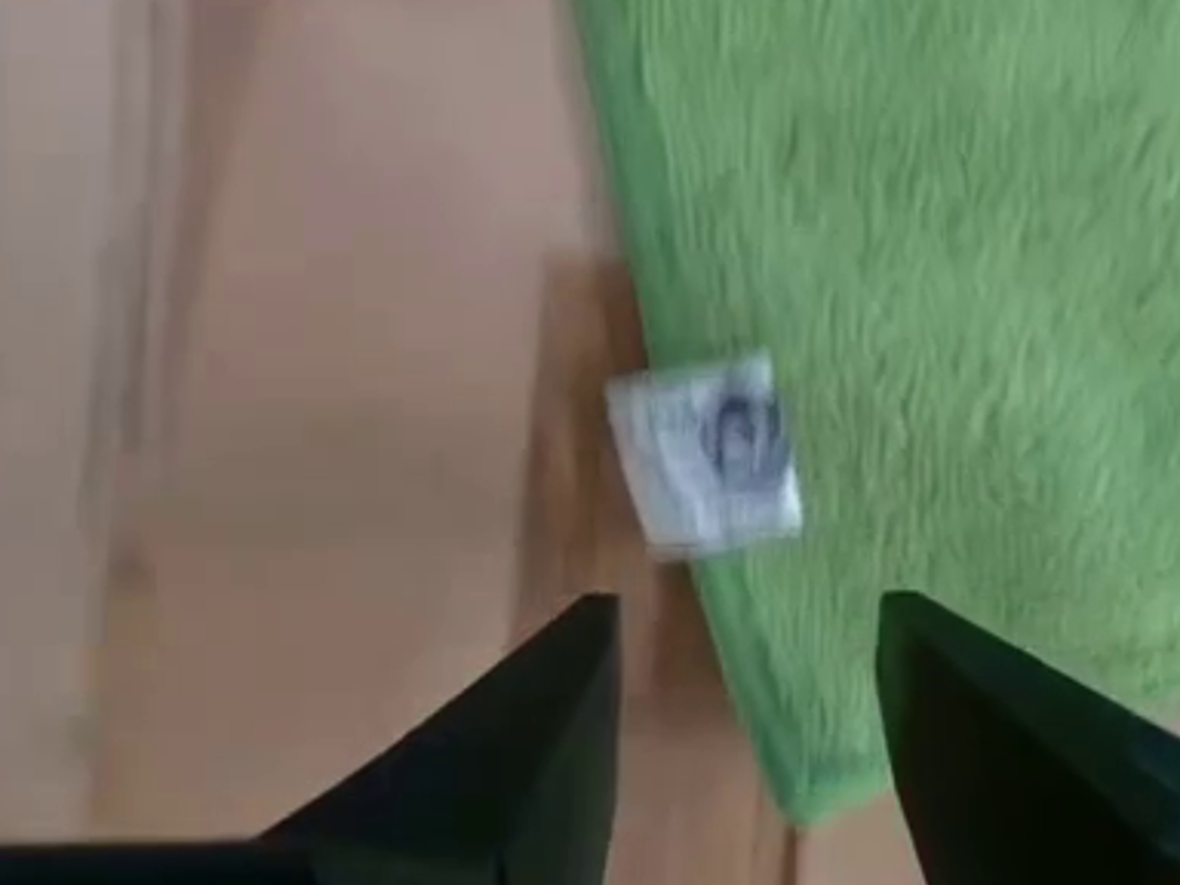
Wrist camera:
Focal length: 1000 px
Query: The small white care label — how wide is it in reality? Roughly is fine.
Result: 2 centimetres
Query: What depth would a depth sensor at the camera report for the green towel? Roughly is fine.
Result: 12 centimetres
Query: Measure how far the small white care label at pixel [699, 416] and the green towel at pixel [1135, 185] are from each other. Roughly is fine.
Result: 6 centimetres
